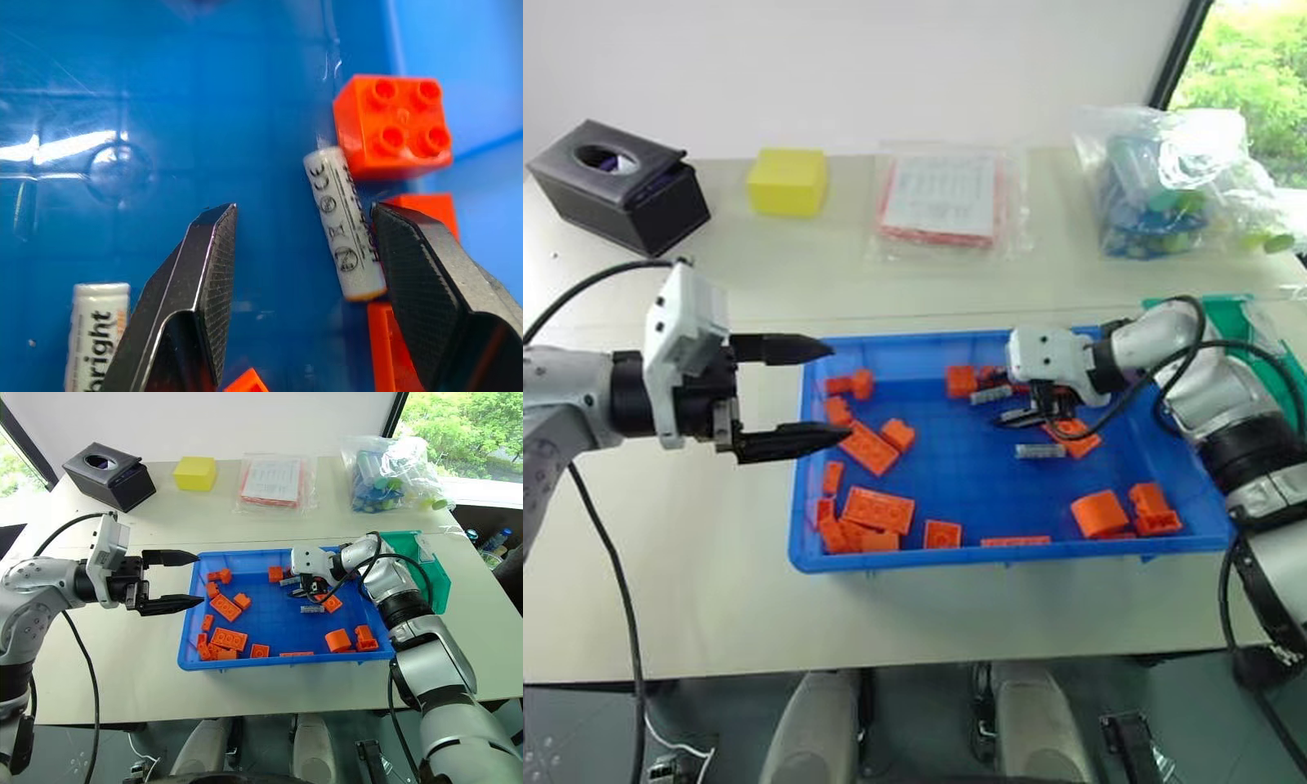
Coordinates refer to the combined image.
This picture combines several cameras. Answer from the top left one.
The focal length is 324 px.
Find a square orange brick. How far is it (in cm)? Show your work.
Location: (391, 125)
Edges: (336, 128), (445, 123)
Span in pixels = sqrt((445 - 336)^2 + (128 - 123)^2) = 109 px
Actual span ≈ 3.5 cm
Distance from the camera = focal length * actual span / span in pixels = 324 * 3.5 / 109 = 10.4 cm
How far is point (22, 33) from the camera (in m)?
0.113
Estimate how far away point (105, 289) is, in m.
0.087
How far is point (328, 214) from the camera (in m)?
0.106
